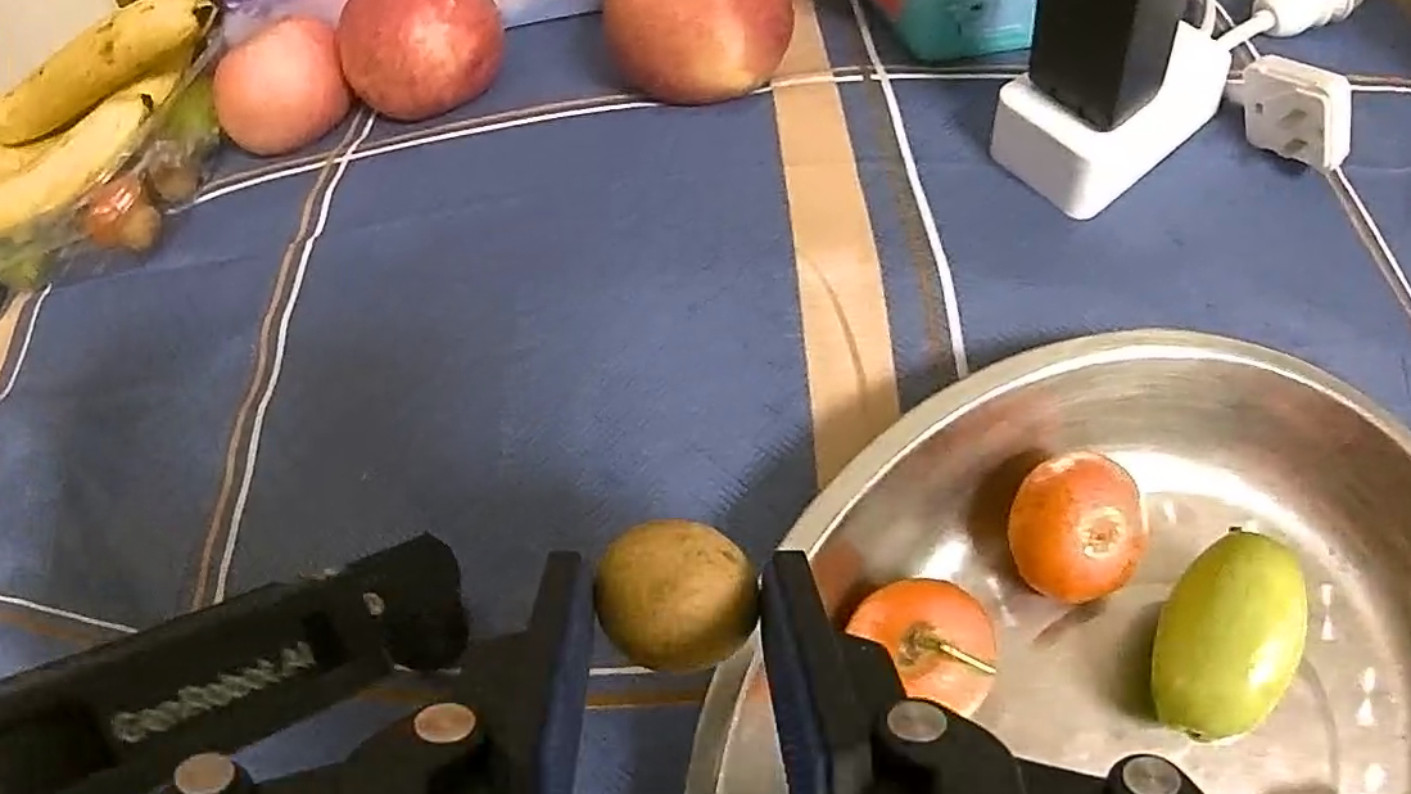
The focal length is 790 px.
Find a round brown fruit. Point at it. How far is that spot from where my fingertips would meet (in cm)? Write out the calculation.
Where the fingertips would meet: at (674, 590), depth ≈ 12.9 cm
Round brown fruit: at (675, 592), depth ≈ 11.7 cm
Ahead = object depth - fingertip depth = 11.7 - 12.9 = -1.2 cm
Right of the fingertips ≈ 0.0 cm
Down from the fingertips ≈ -0.3 cm
Straight-line distance = sqrt(ahead^2 + right^2 + down^2) = sqrt((-1.2)^2 + 0.0^2 + (-0.3)^2) = 1.2 cm
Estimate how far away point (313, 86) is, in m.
0.327
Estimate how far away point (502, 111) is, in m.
0.333
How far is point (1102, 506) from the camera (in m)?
0.163
